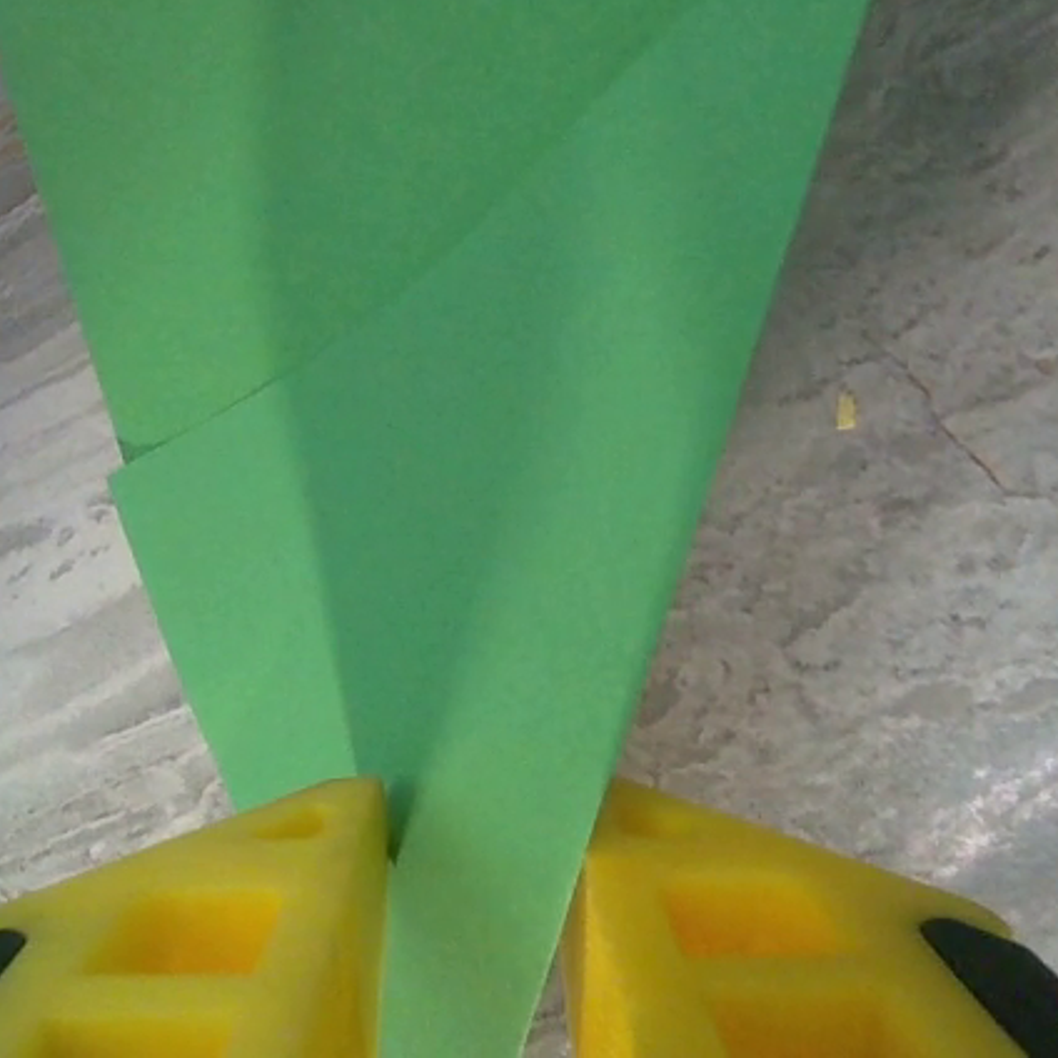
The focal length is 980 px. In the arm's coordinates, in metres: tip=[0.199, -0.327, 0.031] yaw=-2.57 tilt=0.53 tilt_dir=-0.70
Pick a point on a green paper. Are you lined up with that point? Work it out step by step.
Green paper: at (422, 158)
Going straight down, the gripper lands at: (462, 829)
Offset right in the image: about -0.004 m
Offset up in the image: about 0.068 m
Image right, in the arm's axes = (cos(yaw), sin(yaw)) = (cos(-2.57), sin(-2.57)) = (-0.841, -0.541)
Image up, in the arm's axes = (-sin(yaw), cos(yaw)) = (0.541, -0.841)
Move = offset right * image right + offset up * image up = -0.004 * (-0.841, -0.541) + 0.068 * (0.541, -0.841) = (0.040, -0.055) m
Goal = tip + move = (0.199, -0.327) + (0.040, -0.055) = (0.239, -0.382) m
Length of the move = sqrt(0.040^2 + (-0.055)^2) = 0.068 m
Lined up (within 0.02 m)? 0.068 >= 0.02, so no
